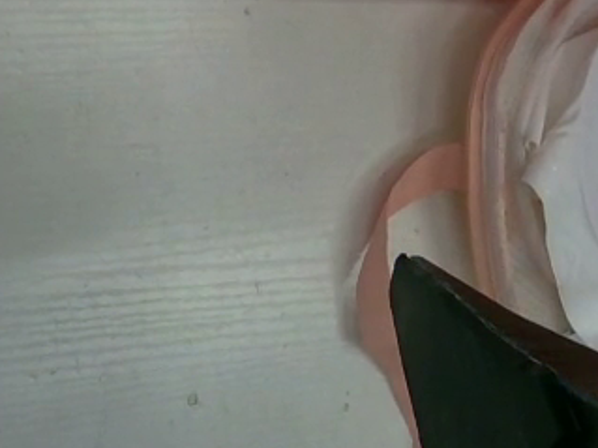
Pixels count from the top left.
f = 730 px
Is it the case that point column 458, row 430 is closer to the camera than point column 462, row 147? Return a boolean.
true
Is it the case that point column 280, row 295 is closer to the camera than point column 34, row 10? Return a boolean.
false
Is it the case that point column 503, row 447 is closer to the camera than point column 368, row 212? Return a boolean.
true
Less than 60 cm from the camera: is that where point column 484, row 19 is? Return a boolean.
true
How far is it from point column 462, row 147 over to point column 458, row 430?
I get 20.2 cm.
